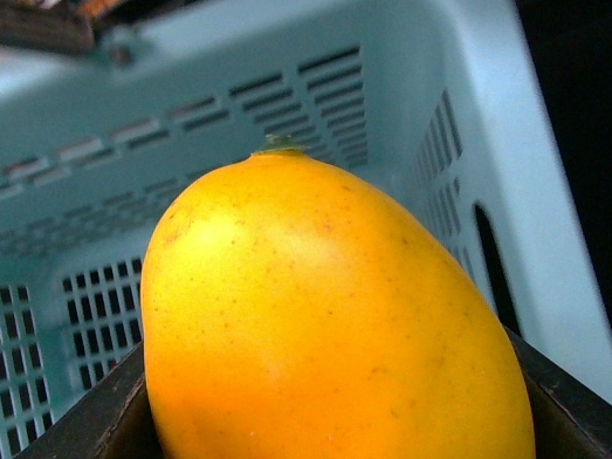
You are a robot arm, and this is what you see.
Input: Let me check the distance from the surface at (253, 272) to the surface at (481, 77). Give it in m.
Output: 0.109 metres
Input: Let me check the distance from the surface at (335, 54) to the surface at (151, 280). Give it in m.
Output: 0.134 metres
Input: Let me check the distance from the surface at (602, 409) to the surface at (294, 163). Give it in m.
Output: 0.060 metres
